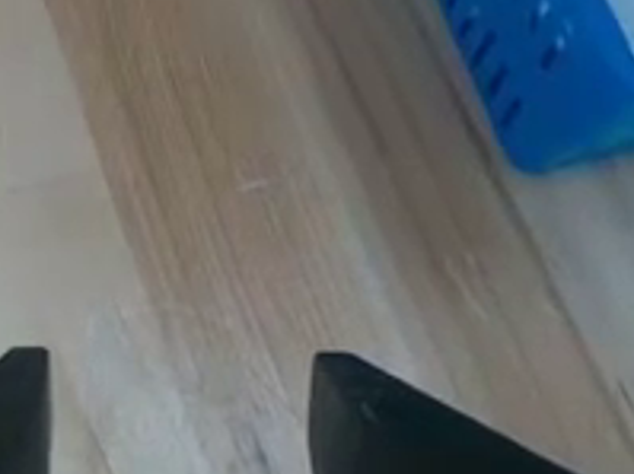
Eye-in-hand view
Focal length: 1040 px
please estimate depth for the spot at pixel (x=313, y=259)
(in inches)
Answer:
7.8 inches
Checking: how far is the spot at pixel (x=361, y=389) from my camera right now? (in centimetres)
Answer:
9.8 centimetres
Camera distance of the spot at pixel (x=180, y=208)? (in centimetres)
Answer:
19.5 centimetres
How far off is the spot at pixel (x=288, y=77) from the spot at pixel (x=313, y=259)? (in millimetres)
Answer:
40 millimetres
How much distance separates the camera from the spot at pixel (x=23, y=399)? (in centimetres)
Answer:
8.9 centimetres
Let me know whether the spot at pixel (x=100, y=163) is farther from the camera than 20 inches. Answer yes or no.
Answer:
no
